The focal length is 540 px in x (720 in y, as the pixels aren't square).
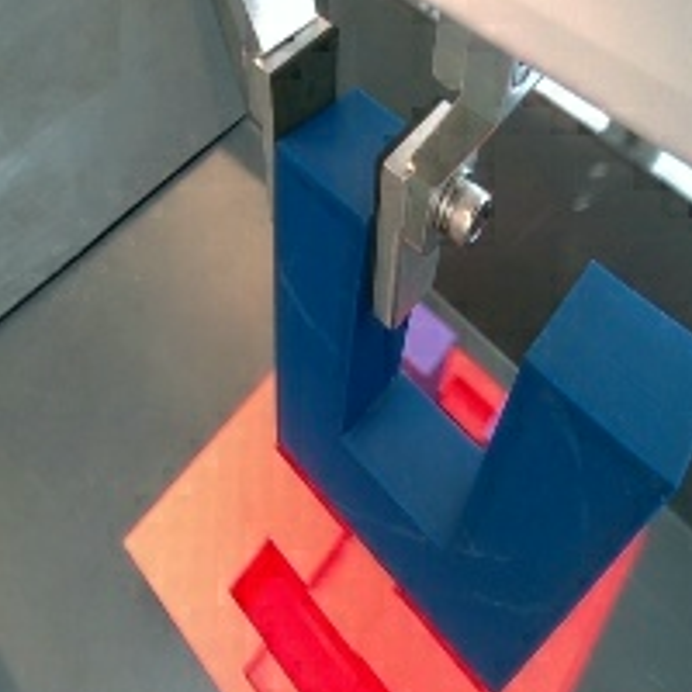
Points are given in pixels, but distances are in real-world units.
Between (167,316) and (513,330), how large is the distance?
289 mm

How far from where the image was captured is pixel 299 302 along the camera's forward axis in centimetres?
15.5

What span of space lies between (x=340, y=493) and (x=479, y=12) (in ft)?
0.439

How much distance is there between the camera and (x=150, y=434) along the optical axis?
1.337ft

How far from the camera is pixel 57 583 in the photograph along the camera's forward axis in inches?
14.07

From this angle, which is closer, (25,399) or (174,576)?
(174,576)

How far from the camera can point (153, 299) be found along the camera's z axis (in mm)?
460

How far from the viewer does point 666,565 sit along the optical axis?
39.2cm

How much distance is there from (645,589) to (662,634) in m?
0.023

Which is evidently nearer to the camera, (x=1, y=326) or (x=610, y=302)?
(x=610, y=302)

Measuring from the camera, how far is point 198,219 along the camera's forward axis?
500 millimetres

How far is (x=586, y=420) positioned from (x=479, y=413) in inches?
11.25

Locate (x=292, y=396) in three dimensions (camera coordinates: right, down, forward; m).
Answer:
(-0.018, 0.013, 0.181)

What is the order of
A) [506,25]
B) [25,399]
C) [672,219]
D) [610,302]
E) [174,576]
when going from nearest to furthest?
[506,25] < [610,302] < [174,576] < [672,219] < [25,399]

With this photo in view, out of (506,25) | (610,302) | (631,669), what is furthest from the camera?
(631,669)

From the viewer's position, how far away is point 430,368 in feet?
1.049

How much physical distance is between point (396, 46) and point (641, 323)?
0.362 metres

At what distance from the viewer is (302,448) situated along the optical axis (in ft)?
0.627

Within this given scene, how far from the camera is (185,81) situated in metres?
0.523

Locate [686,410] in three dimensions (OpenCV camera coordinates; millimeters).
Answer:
(63, 9, 102)

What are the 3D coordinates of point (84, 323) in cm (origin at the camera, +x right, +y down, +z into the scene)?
(-22.1, -1.4, 44.5)

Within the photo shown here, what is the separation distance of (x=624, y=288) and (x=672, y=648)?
13.35 inches

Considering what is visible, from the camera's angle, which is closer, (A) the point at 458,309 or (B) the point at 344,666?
(B) the point at 344,666
